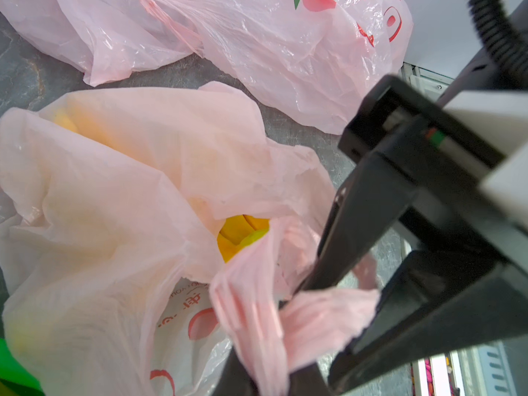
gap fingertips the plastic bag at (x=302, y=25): 34.6 cm
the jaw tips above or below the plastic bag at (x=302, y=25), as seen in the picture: below
